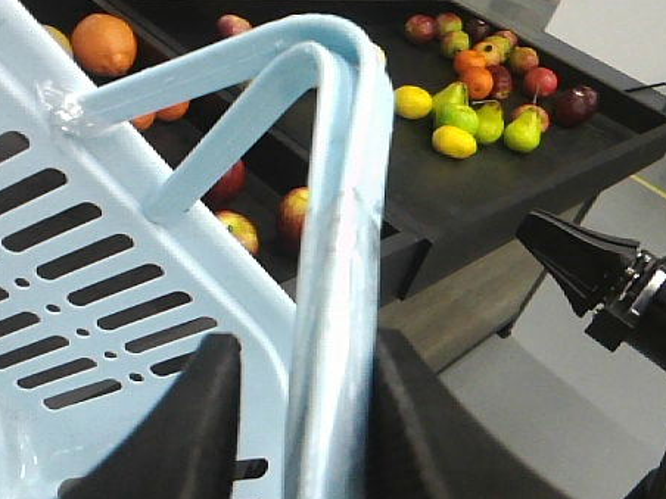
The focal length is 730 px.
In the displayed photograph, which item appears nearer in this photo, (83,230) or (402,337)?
(402,337)

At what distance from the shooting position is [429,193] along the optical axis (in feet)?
3.81

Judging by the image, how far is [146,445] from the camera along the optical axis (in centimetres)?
8.4

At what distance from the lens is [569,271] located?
49.2 cm

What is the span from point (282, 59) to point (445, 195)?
1.02 meters

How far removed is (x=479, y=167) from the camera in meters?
1.31

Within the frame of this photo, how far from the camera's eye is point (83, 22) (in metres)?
1.05

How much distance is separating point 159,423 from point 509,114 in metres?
1.57

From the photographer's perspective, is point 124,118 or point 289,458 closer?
point 289,458

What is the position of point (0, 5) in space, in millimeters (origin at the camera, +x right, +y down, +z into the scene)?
(-94, -69, 199)

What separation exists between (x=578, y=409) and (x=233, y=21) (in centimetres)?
135.8

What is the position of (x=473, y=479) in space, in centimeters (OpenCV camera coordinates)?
(1.4, 2.3, 7.8)

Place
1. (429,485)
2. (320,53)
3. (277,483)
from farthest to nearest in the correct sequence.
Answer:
1. (277,483)
2. (320,53)
3. (429,485)

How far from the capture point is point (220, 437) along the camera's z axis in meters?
0.10

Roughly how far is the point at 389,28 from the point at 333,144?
1758 mm

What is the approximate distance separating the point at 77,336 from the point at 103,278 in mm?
35

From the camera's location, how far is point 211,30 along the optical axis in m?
1.38

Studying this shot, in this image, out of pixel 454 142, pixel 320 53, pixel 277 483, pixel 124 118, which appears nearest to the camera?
pixel 320 53

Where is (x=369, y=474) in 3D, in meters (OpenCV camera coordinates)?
(0.005, 0.035, 0.117)

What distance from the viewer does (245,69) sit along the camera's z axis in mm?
191

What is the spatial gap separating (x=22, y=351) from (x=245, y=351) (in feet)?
0.33

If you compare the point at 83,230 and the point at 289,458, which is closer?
the point at 289,458

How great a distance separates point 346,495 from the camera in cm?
10.6
